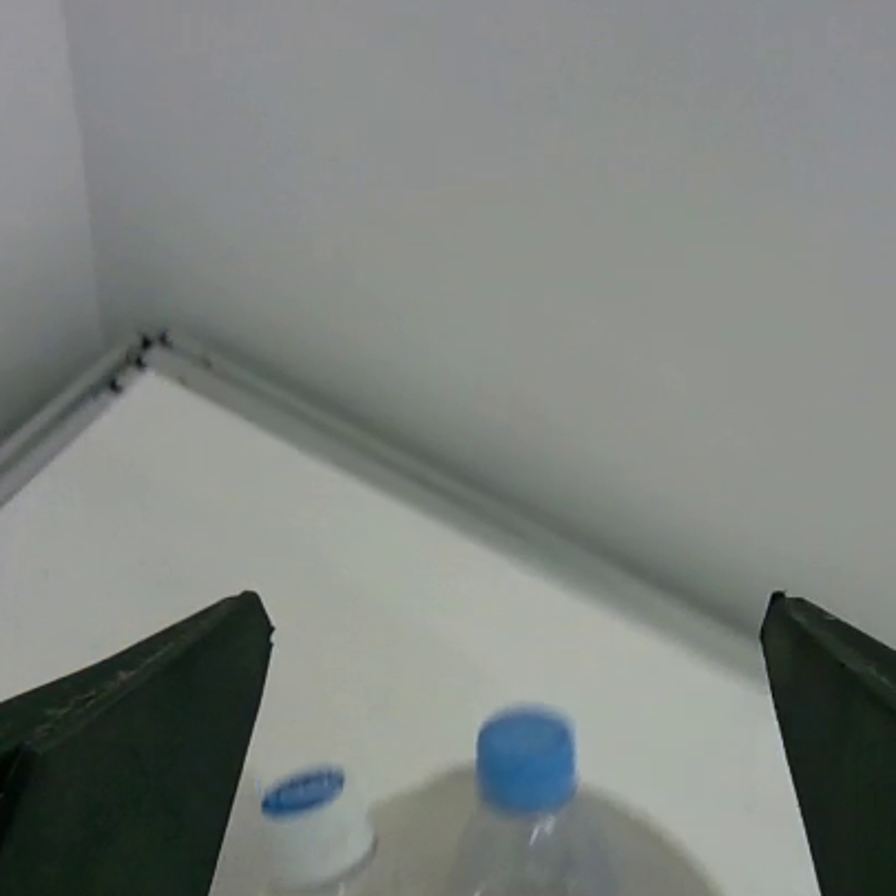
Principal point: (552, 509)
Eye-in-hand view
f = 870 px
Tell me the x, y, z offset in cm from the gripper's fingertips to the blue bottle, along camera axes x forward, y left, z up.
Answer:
(16.8, 0.6, -10.6)
